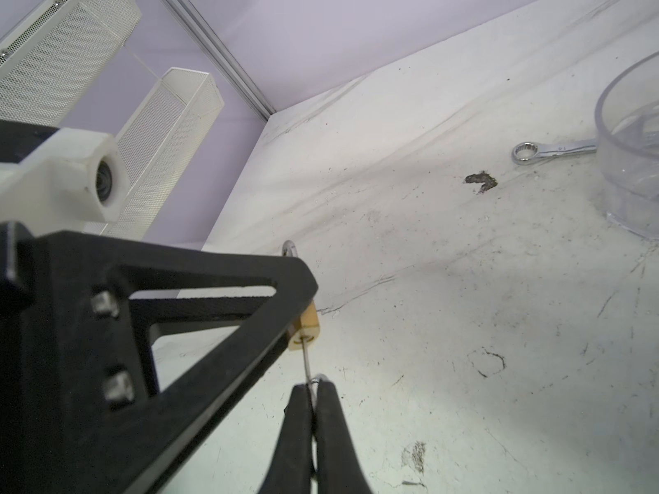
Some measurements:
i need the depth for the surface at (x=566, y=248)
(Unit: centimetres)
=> 23.3 centimetres
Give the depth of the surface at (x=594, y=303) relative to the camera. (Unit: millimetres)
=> 210 millimetres
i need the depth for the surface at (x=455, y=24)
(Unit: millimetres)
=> 449 millimetres
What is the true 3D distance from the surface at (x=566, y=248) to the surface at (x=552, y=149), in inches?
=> 3.8 inches
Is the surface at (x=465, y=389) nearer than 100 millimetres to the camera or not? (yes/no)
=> No
